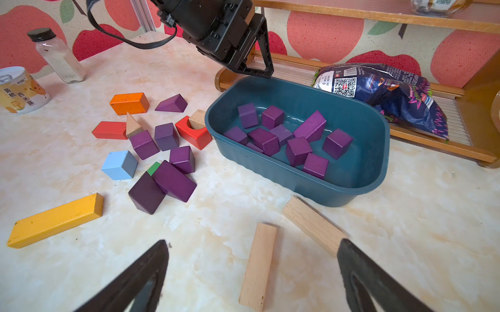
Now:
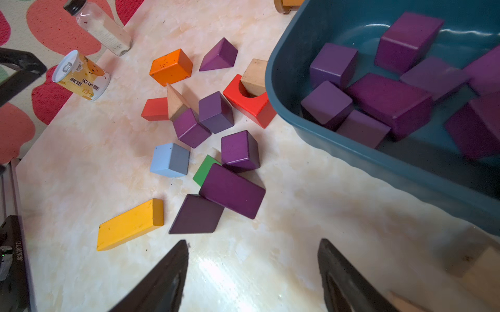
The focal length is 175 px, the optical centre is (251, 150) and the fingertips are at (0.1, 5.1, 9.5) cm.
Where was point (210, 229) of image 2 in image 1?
[151, 209]
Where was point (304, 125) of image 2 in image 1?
[226, 139]
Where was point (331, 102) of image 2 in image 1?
[238, 135]
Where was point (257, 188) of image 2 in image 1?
[191, 182]
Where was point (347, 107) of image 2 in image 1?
[245, 138]
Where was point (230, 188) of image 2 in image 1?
[173, 178]
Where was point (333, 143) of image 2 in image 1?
[241, 149]
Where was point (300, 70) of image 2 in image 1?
[225, 119]
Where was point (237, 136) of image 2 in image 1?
[182, 148]
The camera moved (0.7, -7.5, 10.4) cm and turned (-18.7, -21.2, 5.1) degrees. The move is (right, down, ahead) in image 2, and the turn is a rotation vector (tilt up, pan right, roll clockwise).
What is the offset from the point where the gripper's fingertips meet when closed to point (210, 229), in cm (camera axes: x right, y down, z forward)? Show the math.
In image 1: (151, 209)
Lens distortion: small
Without the rotation = (151, 209) rotated by (18.7, 21.2, -5.1) degrees = (230, 151)
Parallax in y = 151 - 229 = -78 px
Pixels from centre = 151 - 150 = 1 px
Depth = (focal length * move down - pixels from centre * move ahead) / parallax = (175 * (-7.5) - 1 * 10.4) / (-78) = (-1312.5 - 10.4) / (-78) = -1322.9 / (-78) = 17.0 cm
Right of the camera: about -4.0 cm
Down from the camera: about 7.2 cm
From the fingertips = (right, down, depth) - fingertips = (-4.0, 7.2, 17.0) - (0.1, 5.1, 9.5) = (-4.1, 2.1, 7.5) cm
Is that point where the fingertips would close? no
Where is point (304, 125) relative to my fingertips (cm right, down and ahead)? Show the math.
In image 1: (226, 139)
Lens distortion: small
Without the rotation = (226, 139) rotated by (18.7, 21.2, -5.1) degrees = (289, 76)
Parallax in y = 76 - 125 = -49 px
Pixels from centre = 76 - 150 = -74 px
Depth = (focal length * move down - pixels from centre * move ahead) / parallax = (175 * (-7.5) - (-74) * 10.4) / (-49) = (-1312.5 - (-769.6)) / (-49) = -542.9 / (-49) = 11.1 cm
Right of the camera: about 3.3 cm
Down from the camera: about -1.4 cm
From the fingertips = (right, down, depth) - fingertips = (3.3, -1.4, 11.1) - (0.1, 5.1, 9.5) = (3.2, -6.5, 1.6) cm
Is that point where the fingertips would close? no
